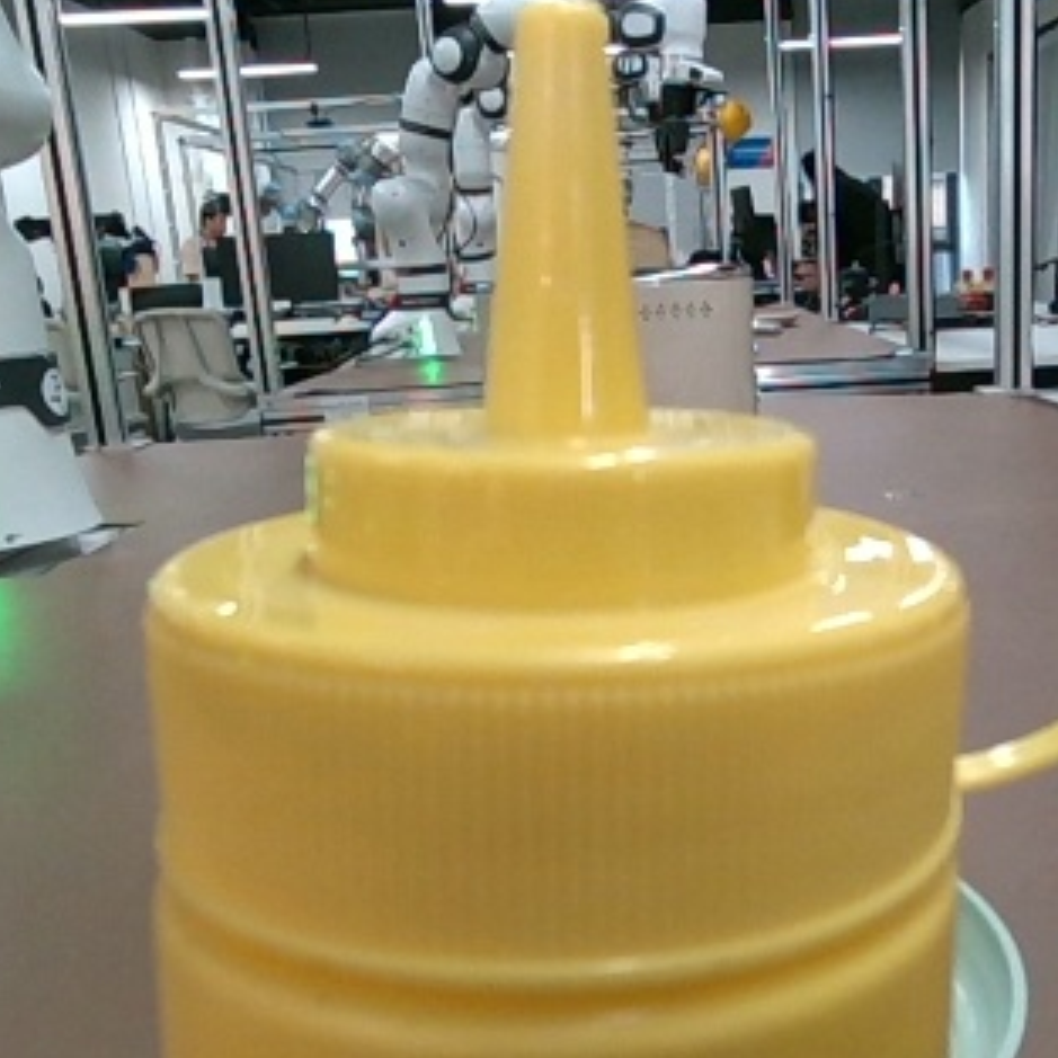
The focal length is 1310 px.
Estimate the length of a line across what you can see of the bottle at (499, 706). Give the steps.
Physical size ≈ 5.3 cm
Opposite edges: (153, 706), (961, 706)
Size in the image = 961 - 153 = 808 px
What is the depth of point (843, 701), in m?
0.08
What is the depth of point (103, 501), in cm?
123.2
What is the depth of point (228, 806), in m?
0.08
